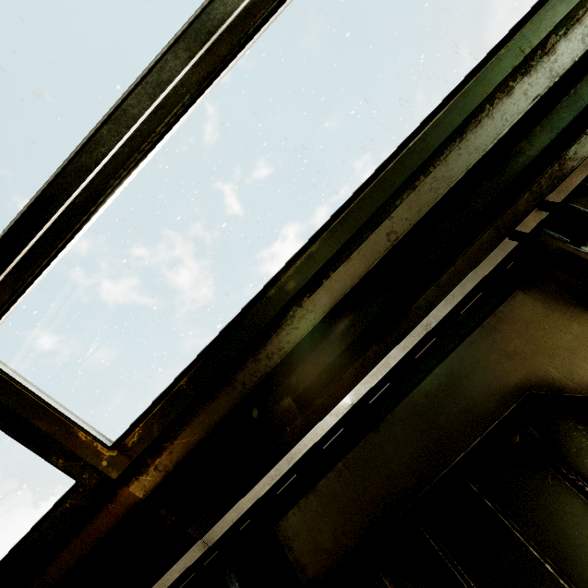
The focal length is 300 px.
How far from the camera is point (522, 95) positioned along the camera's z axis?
104cm

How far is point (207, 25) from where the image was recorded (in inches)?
35.5

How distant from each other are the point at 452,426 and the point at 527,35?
137 centimetres

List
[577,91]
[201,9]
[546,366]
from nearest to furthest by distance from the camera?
[201,9], [546,366], [577,91]

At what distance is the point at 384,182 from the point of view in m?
1.05

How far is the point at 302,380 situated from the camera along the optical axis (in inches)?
44.9

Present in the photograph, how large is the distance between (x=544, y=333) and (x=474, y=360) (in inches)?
9.2

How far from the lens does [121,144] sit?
0.96 meters

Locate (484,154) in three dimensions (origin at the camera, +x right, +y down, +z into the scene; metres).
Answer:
(0.69, -0.50, 1.06)

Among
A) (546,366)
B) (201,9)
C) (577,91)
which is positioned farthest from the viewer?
(577,91)

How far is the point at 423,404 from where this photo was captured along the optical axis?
3.59 feet

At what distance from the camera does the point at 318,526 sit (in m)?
1.10

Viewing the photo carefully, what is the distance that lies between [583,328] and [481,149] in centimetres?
70

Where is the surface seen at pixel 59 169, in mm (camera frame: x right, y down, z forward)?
(-720, -382, 910)

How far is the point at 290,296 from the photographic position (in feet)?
3.56

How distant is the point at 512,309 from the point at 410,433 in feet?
1.93

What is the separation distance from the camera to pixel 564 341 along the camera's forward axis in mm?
981

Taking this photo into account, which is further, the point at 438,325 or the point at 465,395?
the point at 438,325

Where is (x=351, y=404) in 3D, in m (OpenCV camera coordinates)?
(0.23, 0.44, 1.17)

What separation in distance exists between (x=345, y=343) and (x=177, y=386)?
25.6 inches

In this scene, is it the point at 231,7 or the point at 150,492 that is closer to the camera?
the point at 231,7

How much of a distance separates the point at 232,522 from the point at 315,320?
908 millimetres
